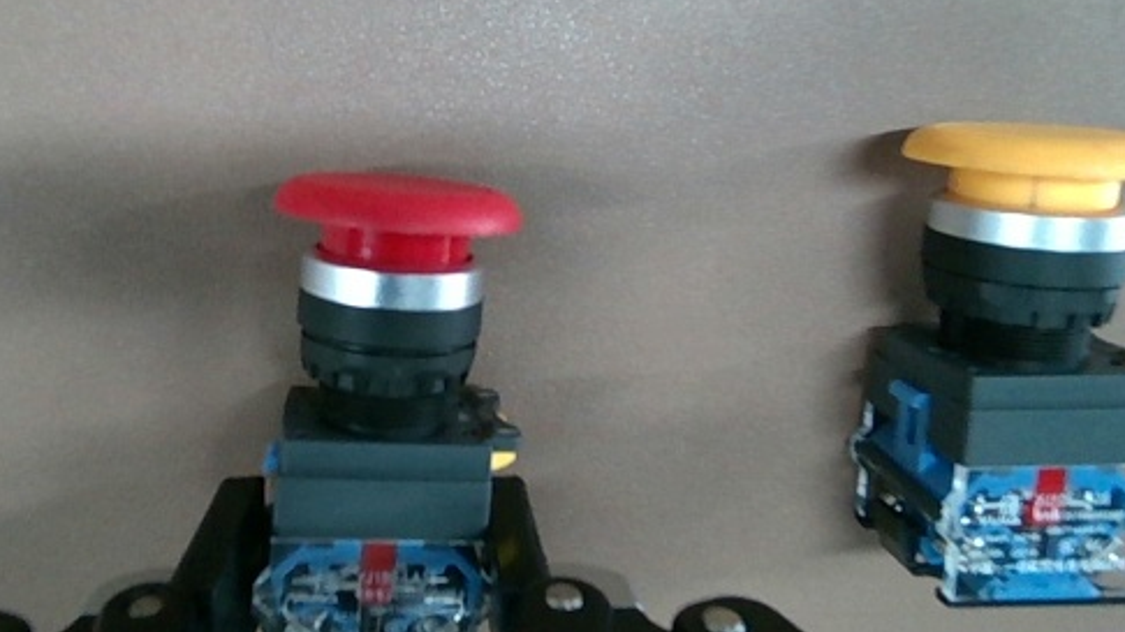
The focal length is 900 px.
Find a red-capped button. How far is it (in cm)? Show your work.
Location: (387, 223)
Edges: (301, 219), (516, 227)
Size in pixels = √((516 - 301)² + (227 - 219)²) = 215 px
Physical size ≈ 3.2 cm
Depth = focal length · physical size / size in pixels = 900 · 3.2 / 215 = 13.4 cm
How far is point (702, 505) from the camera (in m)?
0.167
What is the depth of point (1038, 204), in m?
0.139
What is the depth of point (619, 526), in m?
0.166
